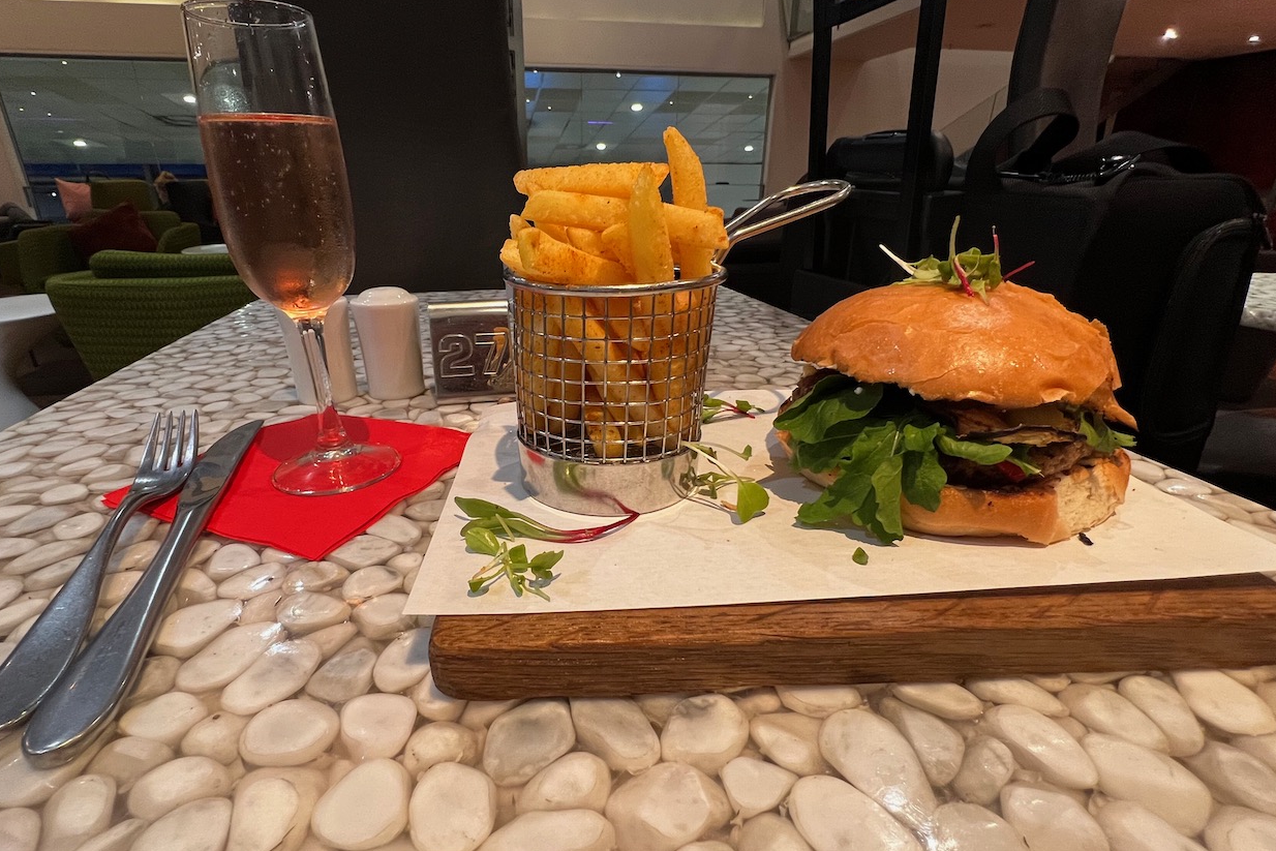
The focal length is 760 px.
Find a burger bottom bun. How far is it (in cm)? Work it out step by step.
Pixel: (1019, 504)
Edges: (804, 476), (1124, 497)
Apparent size = sqrt((1124 - 804)^2 + (497 - 476)^2) = 321 px
Real size: about 11.2 cm
Depth = focal length * real size / apparent size = 760 * 11.2 / 321 = 26.5 cm
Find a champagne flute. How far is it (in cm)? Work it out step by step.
Pixel: (280, 196)
Edges: (239, 1), (345, 490)
Apparent size = sqrt((345 - 239)^2 + (490 - 1)^2) = 500 px
Real size: about 20.7 cm
Depth = focal length * real size / apparent size = 760 * 20.7 / 500 = 31.5 cm
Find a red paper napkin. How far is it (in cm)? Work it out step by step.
Pixel: (320, 513)
Edges: (109, 504), (462, 451)
Apparent size = sqrt((462 - 109)^2 + (504 - 451)^2) = 357 px
Real size: about 14.8 cm
Depth = focal length * real size / apparent size = 760 * 14.8 / 357 = 31.5 cm
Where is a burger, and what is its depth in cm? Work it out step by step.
Pixel: (959, 409)
Edges: (794, 394), (1135, 425)
Apparent size = sqrt((1135 - 794)^2 + (425 - 394)^2) = 342 px
Real size: about 12.5 cm
Depth = focal length * real size / apparent size = 760 * 12.5 / 342 = 27.8 cm
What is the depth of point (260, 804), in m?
0.183
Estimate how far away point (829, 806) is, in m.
0.183
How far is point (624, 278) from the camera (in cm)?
26.0
